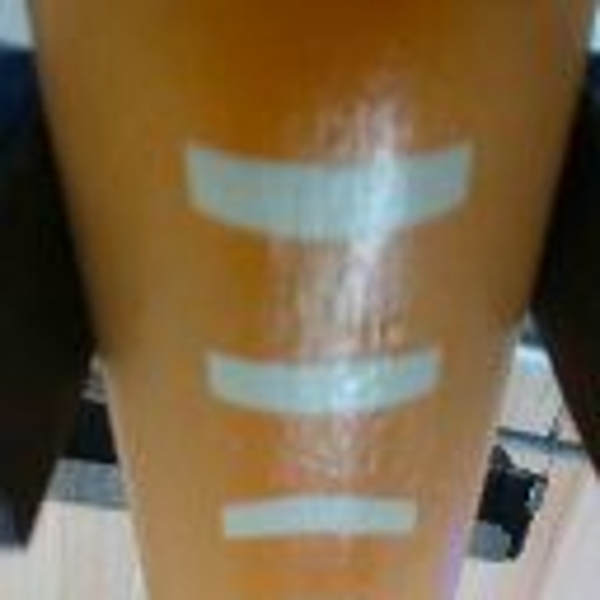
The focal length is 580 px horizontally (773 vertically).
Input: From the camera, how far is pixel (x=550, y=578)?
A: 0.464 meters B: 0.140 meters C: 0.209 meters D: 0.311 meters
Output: D
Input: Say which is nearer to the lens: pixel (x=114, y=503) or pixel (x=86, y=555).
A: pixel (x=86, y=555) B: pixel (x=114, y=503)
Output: B
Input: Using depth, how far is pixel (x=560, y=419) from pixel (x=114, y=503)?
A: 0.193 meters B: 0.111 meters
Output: A
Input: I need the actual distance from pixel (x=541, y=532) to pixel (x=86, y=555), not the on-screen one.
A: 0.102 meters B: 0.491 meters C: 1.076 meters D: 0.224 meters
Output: D
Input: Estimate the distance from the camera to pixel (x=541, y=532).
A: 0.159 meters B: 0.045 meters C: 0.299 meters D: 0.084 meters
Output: C
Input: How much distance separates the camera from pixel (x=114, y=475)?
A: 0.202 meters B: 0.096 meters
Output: A
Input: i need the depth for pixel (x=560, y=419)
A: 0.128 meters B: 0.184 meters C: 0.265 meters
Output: C
